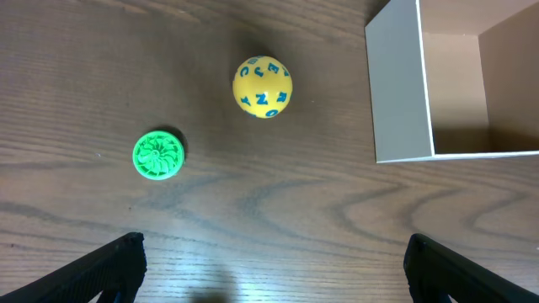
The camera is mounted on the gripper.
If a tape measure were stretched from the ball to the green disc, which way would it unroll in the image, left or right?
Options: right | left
left
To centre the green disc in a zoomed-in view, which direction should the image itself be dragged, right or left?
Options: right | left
right
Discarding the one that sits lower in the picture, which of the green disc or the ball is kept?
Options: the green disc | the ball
the ball
